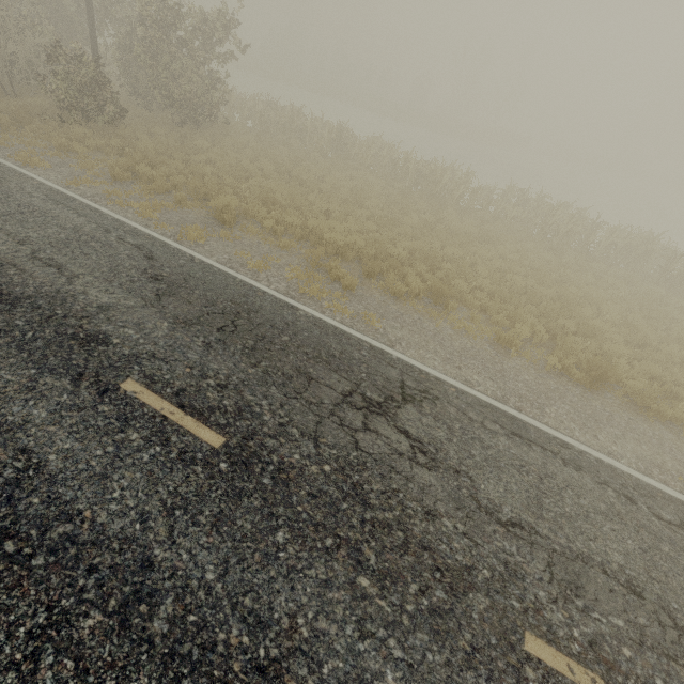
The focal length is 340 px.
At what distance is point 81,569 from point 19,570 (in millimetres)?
519

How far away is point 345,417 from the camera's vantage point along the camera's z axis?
5379 mm

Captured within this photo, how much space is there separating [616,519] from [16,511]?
7.67 metres

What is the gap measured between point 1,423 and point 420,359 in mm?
6613

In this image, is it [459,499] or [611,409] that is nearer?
[459,499]

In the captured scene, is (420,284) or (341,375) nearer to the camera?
(341,375)

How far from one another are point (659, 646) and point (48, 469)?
7241 mm

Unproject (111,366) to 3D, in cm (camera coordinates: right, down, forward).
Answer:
(-343, 36, 510)

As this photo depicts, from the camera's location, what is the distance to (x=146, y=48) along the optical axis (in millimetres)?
13570

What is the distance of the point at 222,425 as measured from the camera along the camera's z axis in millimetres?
4762

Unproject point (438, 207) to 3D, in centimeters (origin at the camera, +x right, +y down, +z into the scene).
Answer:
(442, -613, 1564)

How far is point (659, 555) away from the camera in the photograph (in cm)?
482

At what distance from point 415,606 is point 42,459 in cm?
450

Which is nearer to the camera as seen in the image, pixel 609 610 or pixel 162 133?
pixel 609 610

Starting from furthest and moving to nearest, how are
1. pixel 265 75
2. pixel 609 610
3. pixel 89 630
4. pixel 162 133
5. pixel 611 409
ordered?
pixel 265 75 → pixel 162 133 → pixel 611 409 → pixel 609 610 → pixel 89 630

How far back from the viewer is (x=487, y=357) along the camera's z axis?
314 inches

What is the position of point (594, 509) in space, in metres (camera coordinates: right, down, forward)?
(3.82, 2.53, 5.17)

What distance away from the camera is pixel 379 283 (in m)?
9.36

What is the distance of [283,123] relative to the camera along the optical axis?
19469mm

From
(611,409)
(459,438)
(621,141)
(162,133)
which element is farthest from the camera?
(621,141)
